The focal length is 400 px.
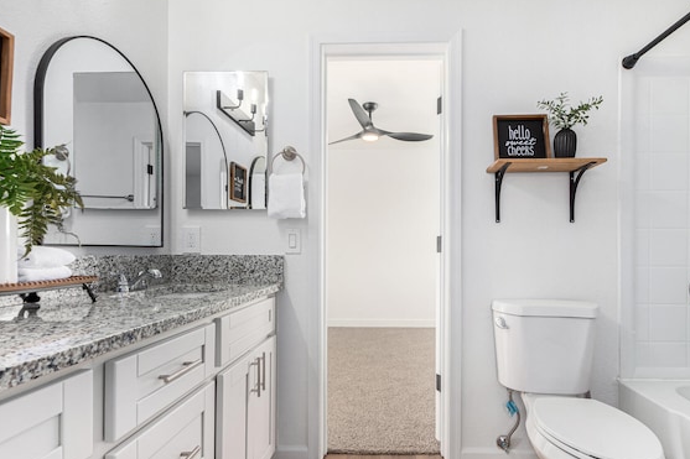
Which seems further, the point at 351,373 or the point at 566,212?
the point at 351,373

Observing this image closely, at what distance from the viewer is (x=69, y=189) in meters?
1.10

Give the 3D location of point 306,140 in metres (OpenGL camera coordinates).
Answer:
(-0.18, 0.43, -1.92)

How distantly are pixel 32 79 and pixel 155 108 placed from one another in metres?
0.63

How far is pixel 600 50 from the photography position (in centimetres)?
187

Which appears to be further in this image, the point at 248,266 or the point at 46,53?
the point at 248,266

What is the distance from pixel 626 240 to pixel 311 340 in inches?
60.7

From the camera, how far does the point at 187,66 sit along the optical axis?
6.44 feet

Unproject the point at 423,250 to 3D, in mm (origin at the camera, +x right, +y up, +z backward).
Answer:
(1012, -277, -5149)

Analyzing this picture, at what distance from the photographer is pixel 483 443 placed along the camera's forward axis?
1.84m

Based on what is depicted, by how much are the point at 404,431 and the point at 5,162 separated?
212 centimetres

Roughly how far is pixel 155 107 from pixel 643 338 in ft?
8.20

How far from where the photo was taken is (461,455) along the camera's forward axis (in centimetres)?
183

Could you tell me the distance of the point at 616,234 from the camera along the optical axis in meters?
1.85

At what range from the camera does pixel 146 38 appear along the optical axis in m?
1.80

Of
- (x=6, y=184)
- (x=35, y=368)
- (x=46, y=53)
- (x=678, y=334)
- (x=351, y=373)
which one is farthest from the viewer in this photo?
(x=351, y=373)

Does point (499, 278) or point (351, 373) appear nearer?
point (499, 278)

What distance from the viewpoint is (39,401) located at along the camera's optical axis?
0.56 metres

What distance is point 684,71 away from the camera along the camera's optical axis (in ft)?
6.06

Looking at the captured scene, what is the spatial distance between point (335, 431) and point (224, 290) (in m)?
1.13

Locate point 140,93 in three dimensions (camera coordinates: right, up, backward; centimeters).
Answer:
(-87, 58, -172)

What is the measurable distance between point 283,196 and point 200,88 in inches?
26.7

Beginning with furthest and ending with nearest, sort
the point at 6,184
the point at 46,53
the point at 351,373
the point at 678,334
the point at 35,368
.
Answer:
the point at 351,373
the point at 678,334
the point at 46,53
the point at 6,184
the point at 35,368
